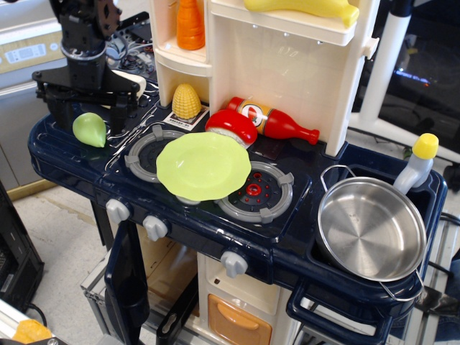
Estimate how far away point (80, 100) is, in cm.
45.2
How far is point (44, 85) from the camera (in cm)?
44.5
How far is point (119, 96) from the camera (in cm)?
44.7
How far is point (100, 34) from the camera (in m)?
0.380
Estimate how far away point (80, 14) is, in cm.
37.1
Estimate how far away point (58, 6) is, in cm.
37.2
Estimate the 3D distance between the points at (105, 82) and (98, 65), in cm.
3.2
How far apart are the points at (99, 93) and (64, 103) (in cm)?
4.2
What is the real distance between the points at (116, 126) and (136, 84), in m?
0.055
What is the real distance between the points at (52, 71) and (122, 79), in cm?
6.8
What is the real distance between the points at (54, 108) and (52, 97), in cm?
1.5
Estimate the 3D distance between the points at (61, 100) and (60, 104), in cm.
0.4
